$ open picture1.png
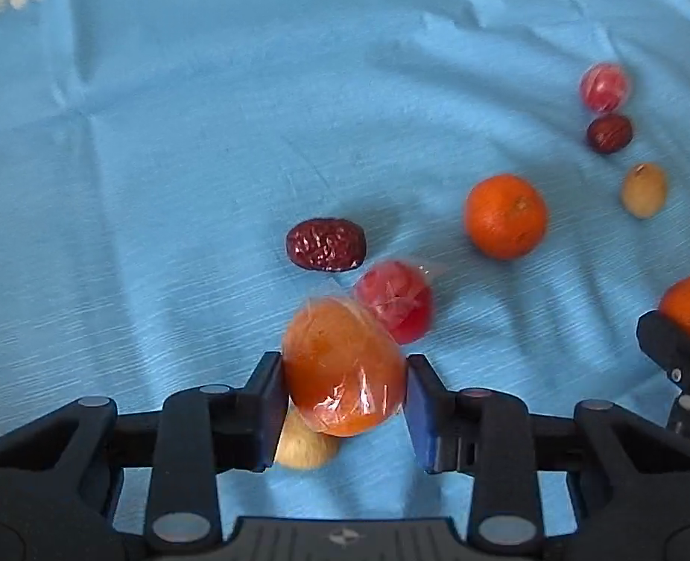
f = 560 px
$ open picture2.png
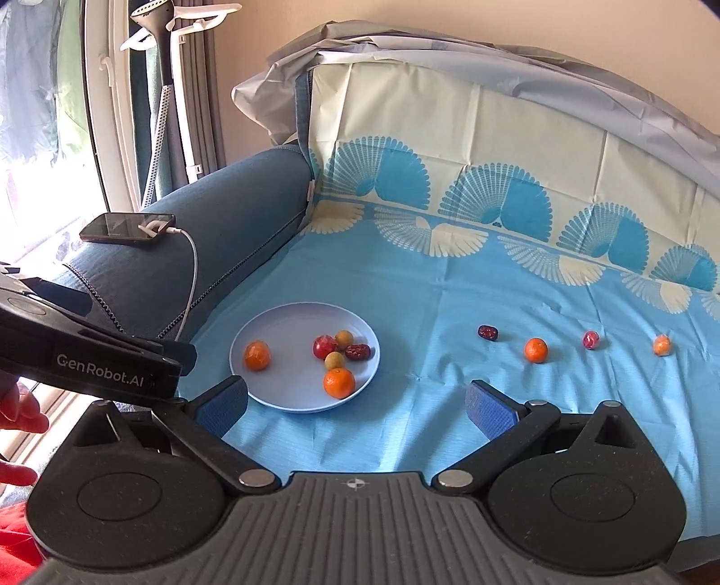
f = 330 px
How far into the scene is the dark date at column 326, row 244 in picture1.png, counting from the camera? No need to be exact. 220 mm
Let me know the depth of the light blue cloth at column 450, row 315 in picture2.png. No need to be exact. 542 mm
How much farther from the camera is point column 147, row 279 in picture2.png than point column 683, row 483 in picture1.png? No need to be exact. 324 mm
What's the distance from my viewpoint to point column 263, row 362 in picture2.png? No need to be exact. 425 mm
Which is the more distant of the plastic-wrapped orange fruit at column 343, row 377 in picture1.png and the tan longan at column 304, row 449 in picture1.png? The tan longan
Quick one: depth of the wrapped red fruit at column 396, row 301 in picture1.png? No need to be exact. 209 mm
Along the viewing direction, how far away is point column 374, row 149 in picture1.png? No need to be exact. 257 mm
